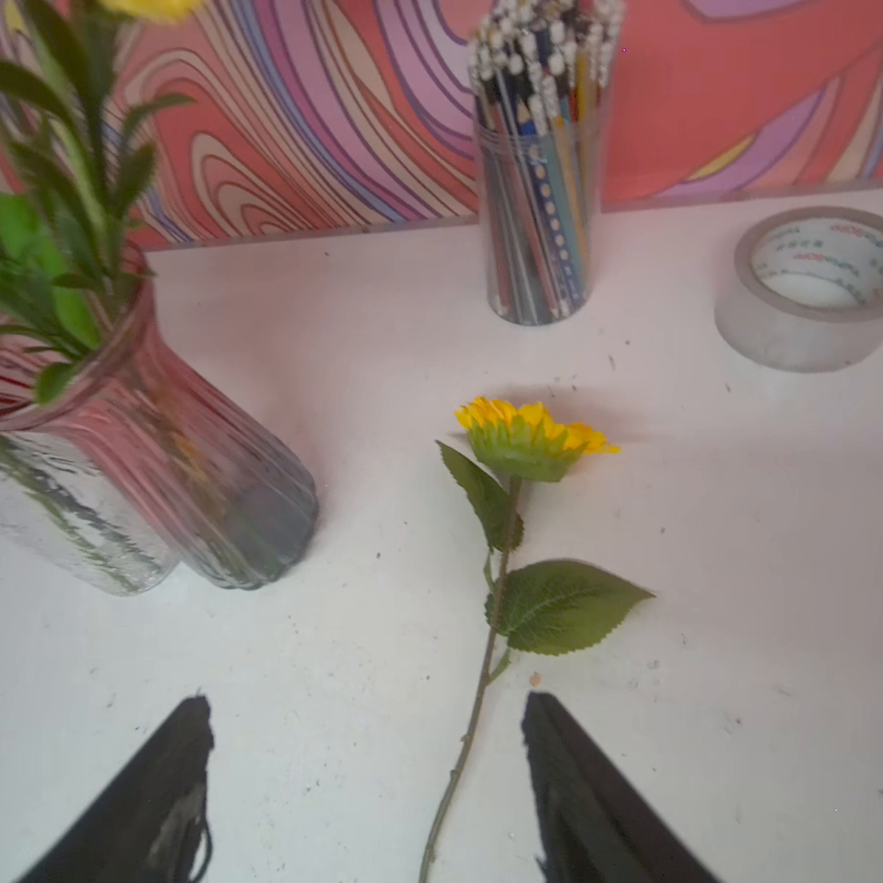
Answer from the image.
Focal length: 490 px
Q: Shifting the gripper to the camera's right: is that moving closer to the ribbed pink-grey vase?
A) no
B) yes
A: A)
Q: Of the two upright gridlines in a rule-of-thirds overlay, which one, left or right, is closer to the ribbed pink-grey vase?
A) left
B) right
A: A)
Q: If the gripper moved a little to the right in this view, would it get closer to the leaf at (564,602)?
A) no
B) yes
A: B)
